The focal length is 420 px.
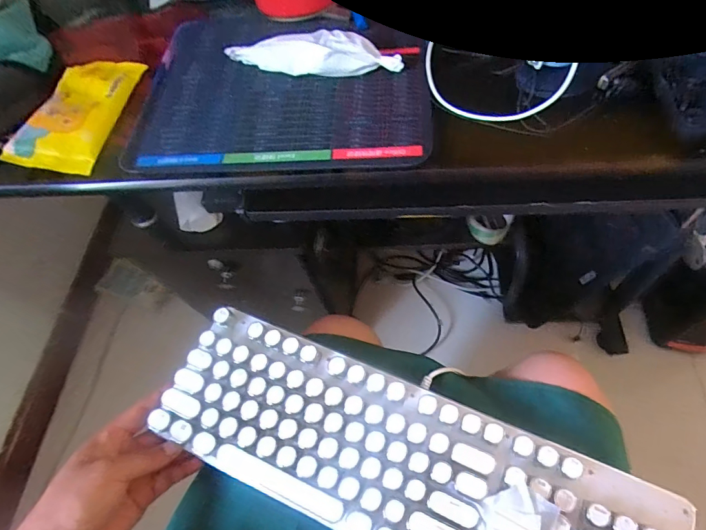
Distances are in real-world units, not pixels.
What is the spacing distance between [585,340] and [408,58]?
2.582ft

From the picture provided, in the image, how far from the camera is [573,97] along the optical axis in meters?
0.34

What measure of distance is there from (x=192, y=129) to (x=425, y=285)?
0.74 meters

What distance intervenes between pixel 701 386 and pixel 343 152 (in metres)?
0.94

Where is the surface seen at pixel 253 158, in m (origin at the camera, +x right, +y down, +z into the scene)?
(-0.080, -0.088, 0.354)

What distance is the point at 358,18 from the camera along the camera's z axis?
0.42 metres

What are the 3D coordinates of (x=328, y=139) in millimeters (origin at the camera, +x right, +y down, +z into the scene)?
(-19, -106, 357)

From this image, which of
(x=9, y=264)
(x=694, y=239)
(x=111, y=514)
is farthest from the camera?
(x=9, y=264)

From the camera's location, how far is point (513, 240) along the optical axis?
786 millimetres

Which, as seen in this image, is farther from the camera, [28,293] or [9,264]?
[28,293]

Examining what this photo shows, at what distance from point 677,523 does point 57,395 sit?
1216 millimetres

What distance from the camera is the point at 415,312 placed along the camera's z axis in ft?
3.33

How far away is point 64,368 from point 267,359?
0.94 meters

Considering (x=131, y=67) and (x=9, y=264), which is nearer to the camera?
(x=131, y=67)

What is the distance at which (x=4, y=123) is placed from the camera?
1.339 ft

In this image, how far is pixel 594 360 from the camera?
2.950ft

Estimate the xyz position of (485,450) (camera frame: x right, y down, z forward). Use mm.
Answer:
(109, 151, 329)

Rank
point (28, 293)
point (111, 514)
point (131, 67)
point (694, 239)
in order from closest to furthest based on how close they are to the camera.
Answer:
point (111, 514), point (131, 67), point (694, 239), point (28, 293)

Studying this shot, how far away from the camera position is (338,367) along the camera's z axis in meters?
0.38

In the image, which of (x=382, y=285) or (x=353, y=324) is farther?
(x=382, y=285)

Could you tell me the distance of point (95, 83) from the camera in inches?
15.76

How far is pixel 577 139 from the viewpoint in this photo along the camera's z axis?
35.4 centimetres

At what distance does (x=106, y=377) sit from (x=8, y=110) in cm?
82.6
